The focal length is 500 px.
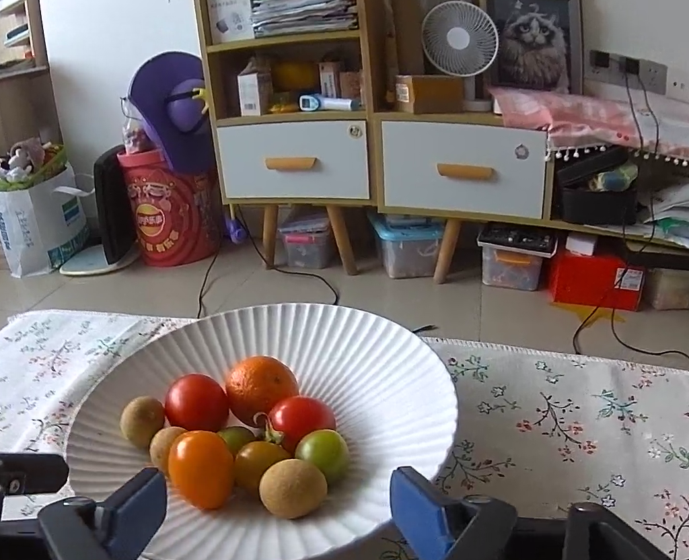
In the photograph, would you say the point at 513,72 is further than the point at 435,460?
Yes

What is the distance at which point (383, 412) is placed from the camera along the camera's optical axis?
26.7 centimetres

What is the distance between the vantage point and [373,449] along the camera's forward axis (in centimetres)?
24.4

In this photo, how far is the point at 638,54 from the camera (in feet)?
3.491

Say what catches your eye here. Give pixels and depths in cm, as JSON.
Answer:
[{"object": "white ribbed bowl", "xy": [383, 361], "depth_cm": 29.6}, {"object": "orange tomato", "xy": [202, 466], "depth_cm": 20.8}, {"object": "floral tablecloth", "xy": [653, 455], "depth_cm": 25.7}]

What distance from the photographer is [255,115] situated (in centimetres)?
112.2

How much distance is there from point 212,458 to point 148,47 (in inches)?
58.04

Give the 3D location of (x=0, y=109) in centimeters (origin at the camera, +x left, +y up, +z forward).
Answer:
(115.5, 65.5, 137.7)

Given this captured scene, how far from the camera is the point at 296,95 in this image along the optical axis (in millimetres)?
1184

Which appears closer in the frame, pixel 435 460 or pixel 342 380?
pixel 435 460

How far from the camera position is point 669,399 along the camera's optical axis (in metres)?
0.301

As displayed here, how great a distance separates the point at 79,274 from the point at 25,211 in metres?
0.278

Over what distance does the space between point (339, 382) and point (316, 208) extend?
1.013 metres

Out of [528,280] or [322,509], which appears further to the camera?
[528,280]

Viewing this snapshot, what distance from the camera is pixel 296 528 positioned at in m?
0.193

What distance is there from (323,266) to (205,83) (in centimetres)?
55.4

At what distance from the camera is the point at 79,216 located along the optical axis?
152.0cm

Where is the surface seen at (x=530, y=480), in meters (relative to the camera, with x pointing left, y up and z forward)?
(-0.108, -0.107, 0.252)
